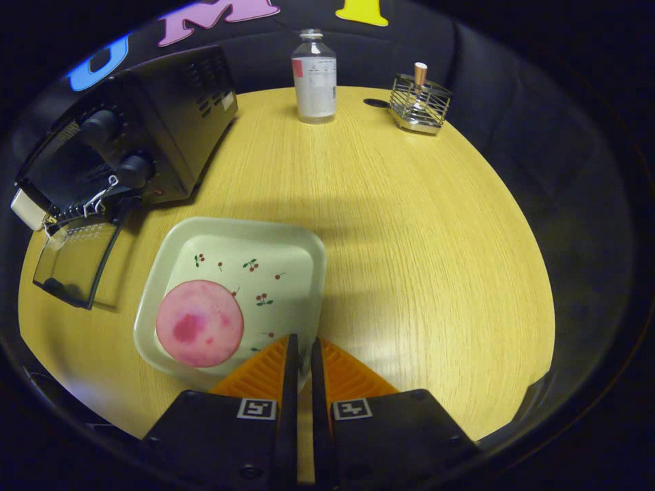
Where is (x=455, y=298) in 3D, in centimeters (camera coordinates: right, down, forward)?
(11.2, 5.0, 16.6)

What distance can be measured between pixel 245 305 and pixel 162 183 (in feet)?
0.524

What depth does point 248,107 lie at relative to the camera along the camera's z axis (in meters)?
0.341

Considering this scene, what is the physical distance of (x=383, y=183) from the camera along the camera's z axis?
0.228 m

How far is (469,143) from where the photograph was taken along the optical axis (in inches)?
11.64

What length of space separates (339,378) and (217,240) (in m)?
0.164

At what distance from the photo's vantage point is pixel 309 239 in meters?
0.176

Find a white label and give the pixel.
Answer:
(315, 78)

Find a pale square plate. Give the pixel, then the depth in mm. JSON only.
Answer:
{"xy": [264, 265], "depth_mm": 176}

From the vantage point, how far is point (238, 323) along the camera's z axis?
0.150 metres

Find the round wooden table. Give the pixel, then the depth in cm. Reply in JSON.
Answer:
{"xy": [406, 259], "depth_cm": 18.4}

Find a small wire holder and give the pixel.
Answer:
[419, 102]

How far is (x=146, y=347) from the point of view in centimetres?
12.1

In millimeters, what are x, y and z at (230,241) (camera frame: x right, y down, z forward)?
(-86, -5, 185)

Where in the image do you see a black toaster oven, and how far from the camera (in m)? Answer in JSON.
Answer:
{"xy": [162, 129], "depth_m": 0.121}

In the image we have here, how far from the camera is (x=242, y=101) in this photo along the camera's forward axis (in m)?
0.365

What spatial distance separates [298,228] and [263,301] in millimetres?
70

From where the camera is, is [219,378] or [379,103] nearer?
[219,378]

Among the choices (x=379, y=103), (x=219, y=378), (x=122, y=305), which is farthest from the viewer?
(x=379, y=103)

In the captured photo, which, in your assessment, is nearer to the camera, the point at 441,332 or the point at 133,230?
the point at 441,332

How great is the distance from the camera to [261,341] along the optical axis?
14.5 cm
